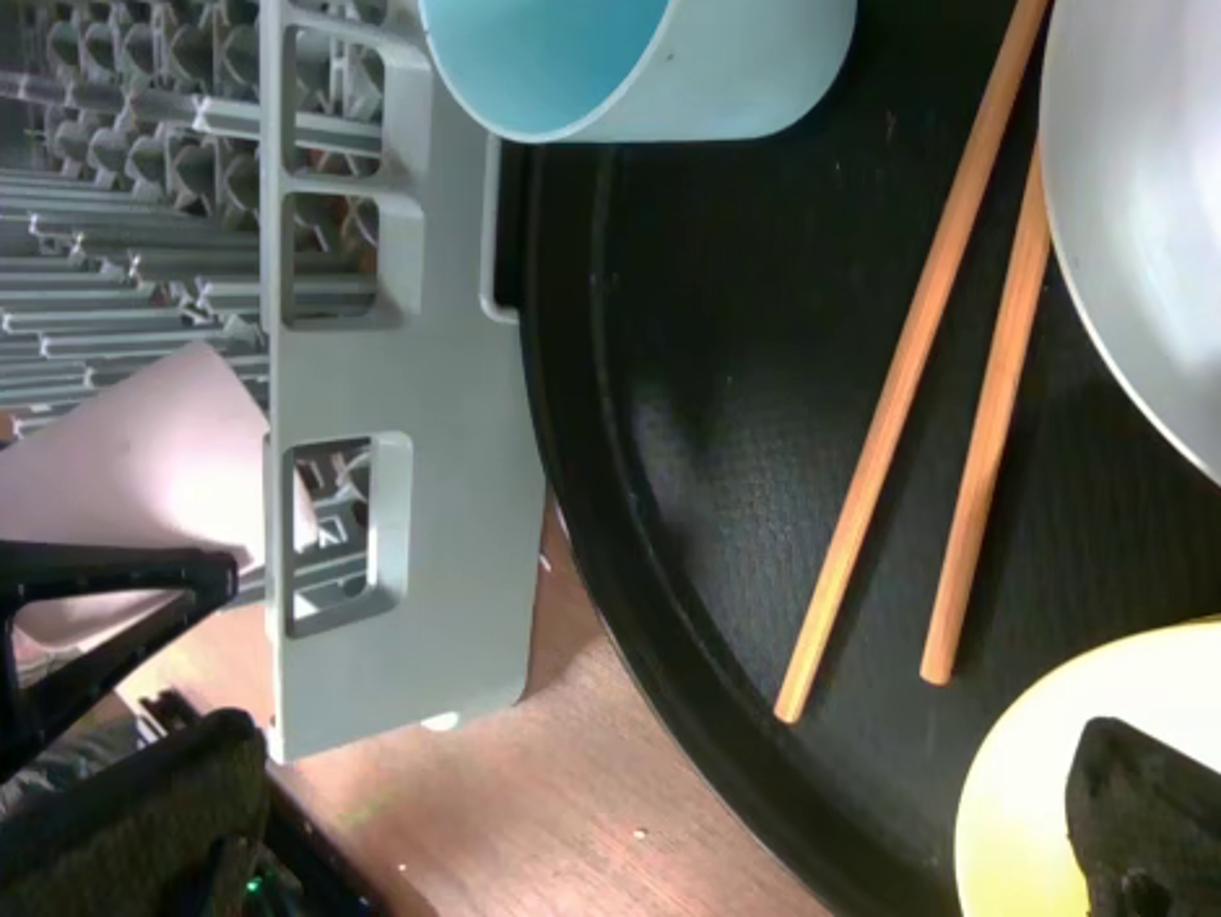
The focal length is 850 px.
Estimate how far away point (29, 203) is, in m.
0.407
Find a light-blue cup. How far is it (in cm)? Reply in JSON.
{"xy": [580, 61], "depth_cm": 19.3}
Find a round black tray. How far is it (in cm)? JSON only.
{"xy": [718, 258], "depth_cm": 24.9}
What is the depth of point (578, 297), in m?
0.278
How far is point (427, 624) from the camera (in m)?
0.294
